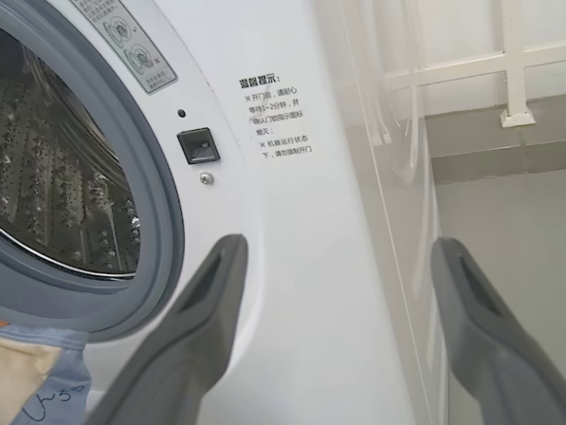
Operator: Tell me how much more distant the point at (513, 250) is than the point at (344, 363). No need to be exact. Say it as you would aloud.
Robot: Four hundred fifty-eight millimetres
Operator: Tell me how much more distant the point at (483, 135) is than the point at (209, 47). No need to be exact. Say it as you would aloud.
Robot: Seven hundred forty-four millimetres
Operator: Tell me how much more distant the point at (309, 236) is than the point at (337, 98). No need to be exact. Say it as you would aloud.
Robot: Forty-seven millimetres
